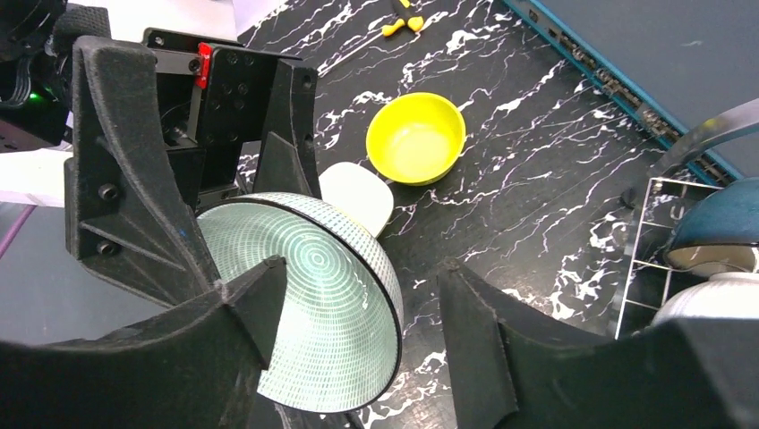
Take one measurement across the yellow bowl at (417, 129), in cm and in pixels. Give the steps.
Real span ≈ 11.0 cm
Edge pixels: (394, 180), (437, 95)
Span in the image = √((437 - 394)² + (180 - 95)²) = 95 px
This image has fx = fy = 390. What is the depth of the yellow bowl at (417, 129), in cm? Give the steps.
Depth = focal length · real span / span in the image = 390 · 11.0 / 95 = 45.2 cm
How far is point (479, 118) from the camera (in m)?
0.48
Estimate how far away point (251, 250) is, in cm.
19.2
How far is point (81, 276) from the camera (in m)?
0.58
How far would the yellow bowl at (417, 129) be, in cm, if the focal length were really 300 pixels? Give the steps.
Depth = focal length · real span / span in the image = 300 · 11.0 / 95 = 34.7 cm
